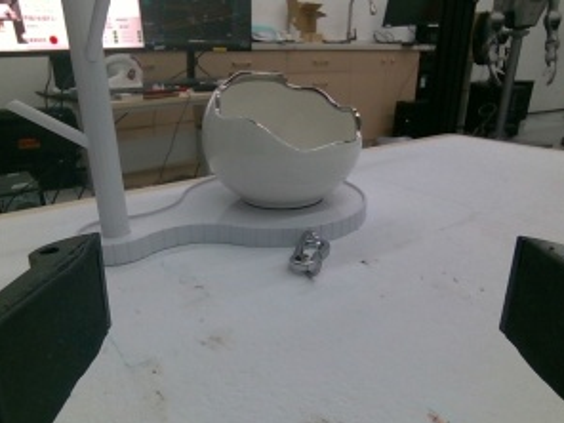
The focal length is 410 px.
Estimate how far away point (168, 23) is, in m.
1.627
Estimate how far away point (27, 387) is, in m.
0.062
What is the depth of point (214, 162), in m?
0.338
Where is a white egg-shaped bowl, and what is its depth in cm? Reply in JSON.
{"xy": [303, 162], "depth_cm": 30.9}
